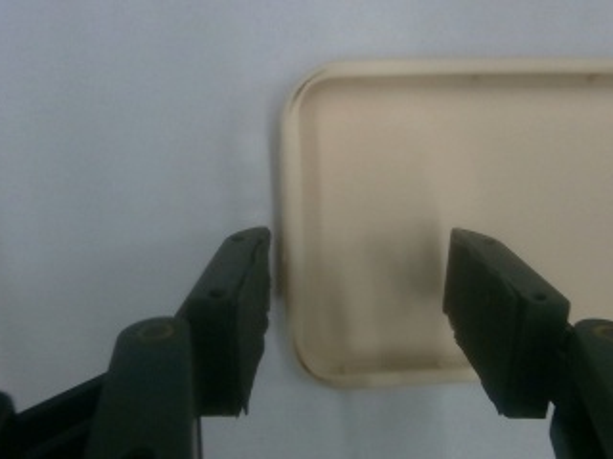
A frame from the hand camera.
Out of pixel (389, 310) and pixel (560, 373), which is closer in? Answer in JSON.
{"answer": "pixel (560, 373)"}
Where along the depth axis is the case near (491, 152), counting from the camera (cm)? Answer in JSON.
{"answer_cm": 11.3}
Checking: how far is pixel (583, 257) from my camera right now (cm)? Answer in JSON.
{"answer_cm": 11.8}
Less than 15 cm from the camera: is that where pixel (598, 205) is? Answer in JSON.
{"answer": true}
How far does the camera sit from pixel (479, 196) (cm)? Answer in JSON.
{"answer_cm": 11.5}
What's the depth to pixel (562, 230) (cm)? Answer in JSON.
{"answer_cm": 11.6}
